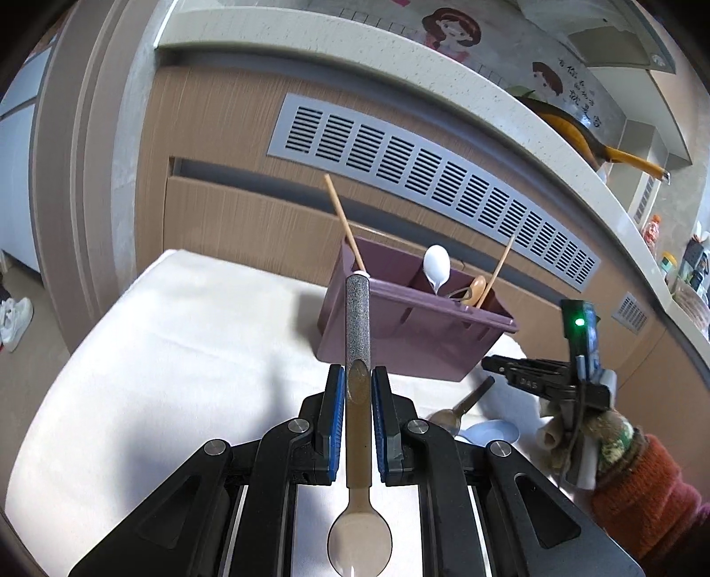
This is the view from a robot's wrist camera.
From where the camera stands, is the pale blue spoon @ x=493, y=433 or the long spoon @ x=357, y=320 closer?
the long spoon
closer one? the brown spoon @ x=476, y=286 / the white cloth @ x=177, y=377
the white cloth
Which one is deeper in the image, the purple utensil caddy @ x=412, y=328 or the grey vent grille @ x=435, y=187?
the grey vent grille
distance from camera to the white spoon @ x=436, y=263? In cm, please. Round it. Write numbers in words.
twenty-eight centimetres
